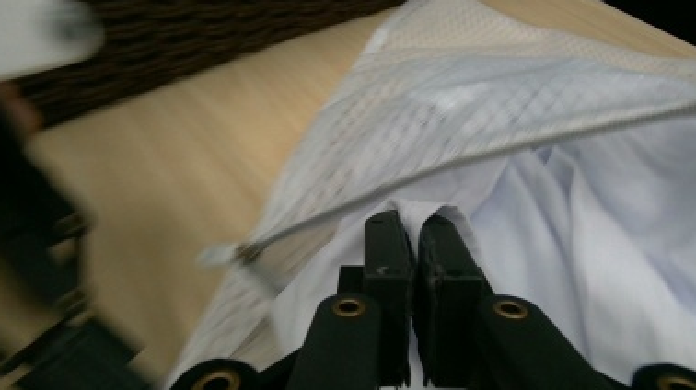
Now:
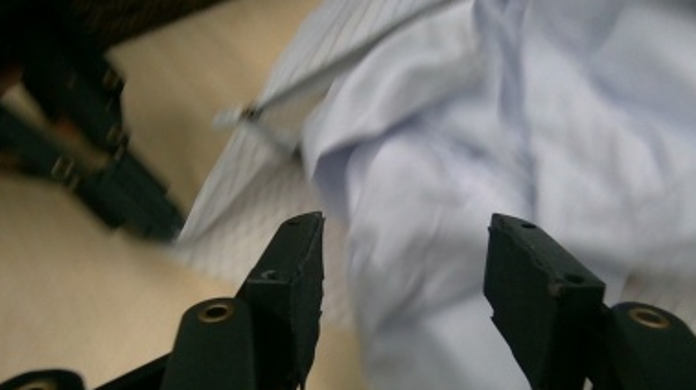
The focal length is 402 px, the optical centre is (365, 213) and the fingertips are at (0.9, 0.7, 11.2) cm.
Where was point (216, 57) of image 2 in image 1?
[206, 135]
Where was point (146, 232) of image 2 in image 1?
out of view
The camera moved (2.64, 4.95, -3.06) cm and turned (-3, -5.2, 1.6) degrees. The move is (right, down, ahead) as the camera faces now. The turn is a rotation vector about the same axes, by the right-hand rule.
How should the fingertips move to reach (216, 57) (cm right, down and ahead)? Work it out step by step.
In image 1: (206, 135)
Lens distortion: small
Corrected for the turn = (206, 135) rotated by (3, 5.2, -1.6) degrees = (243, 120)
Disparity in y = 120 - 57 = 63 px
Pixels from centre = 120 - 213 = -93 px
Depth = (focal length * move down - pixels from centre * move ahead) / disparity = (402 * 4.95 - (-93) * (-3.06)) / 63 = (1989.9 - 284.58) / 63 = 1705.32 / 63 = 27.1 cm
Right of the camera = (x - centre x) * depth / focal length = (216 - 365) * 27.1 / 402 = -10.0 cm
Down from the camera = (y - centre y) * depth / focal length = (57 - 213) * 27.1 / 402 = -10.5 cm
From the fingertips = (right, down, depth) - fingertips = (-10.0, -10.5, 27.1) - (0.9, 0.7, 11.2) = (-10.9, -11.2, 15.9) cm
Would the fingertips close on that exact spot? no
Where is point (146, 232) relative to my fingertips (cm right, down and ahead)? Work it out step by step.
In image 1: out of view, so can't triangulate
Depth ≈ 16.3 cm
Right of the camera = (x - centre x) * depth / focal length = (146 - 365) * 16.3 / 402 = -8.9 cm
Down from the camera = (y - centre y) * depth / focal length = (232 - 213) * 16.3 / 402 = 0.8 cm
From the fingertips = (right, down, depth) - fingertips = (-8.9, 0.8, 16.3) - (0.9, 0.7, 11.2) = (-9.8, 0.1, 5.1) cm
Would the fingertips close on that exact spot? no
